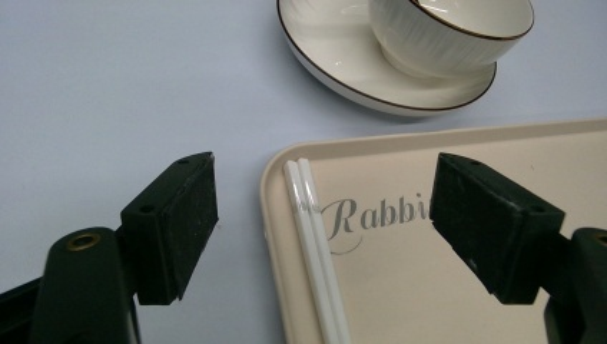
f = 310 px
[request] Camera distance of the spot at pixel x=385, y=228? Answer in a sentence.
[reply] The camera is separated from the spot at pixel x=385, y=228 by 18.8 cm.
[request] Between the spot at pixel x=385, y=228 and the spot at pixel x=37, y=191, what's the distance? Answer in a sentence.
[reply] In the real scene, the spot at pixel x=385, y=228 and the spot at pixel x=37, y=191 are separated by 19.1 cm, point to point.
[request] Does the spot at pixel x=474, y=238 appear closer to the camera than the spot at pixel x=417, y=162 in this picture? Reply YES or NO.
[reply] YES
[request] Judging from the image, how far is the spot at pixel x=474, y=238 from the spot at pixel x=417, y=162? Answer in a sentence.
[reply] A straight line from the spot at pixel x=474, y=238 to the spot at pixel x=417, y=162 would be 13.9 cm long.
